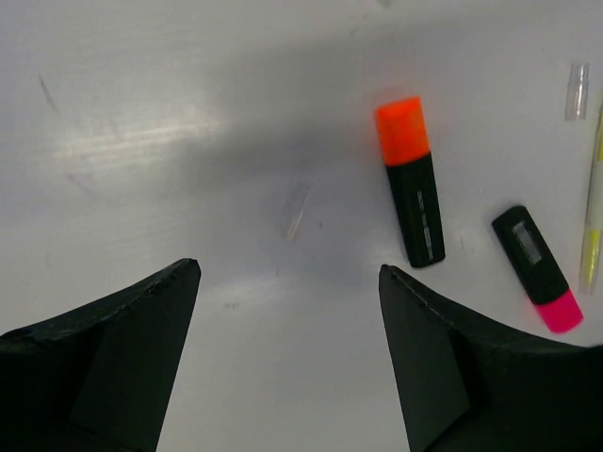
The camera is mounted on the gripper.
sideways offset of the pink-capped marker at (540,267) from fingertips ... 16.8 cm right
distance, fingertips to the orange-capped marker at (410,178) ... 10.6 cm
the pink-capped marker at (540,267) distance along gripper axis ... 5.8 cm
